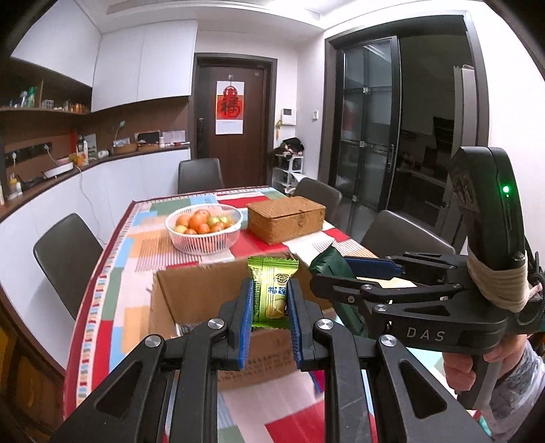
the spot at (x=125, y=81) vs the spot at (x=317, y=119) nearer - The spot at (x=125, y=81).
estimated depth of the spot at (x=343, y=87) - 157 centimetres.
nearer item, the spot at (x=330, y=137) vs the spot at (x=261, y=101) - The spot at (x=330, y=137).
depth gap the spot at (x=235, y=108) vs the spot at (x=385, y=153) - 77 centimetres.
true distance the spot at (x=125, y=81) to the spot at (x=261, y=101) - 161 centimetres.
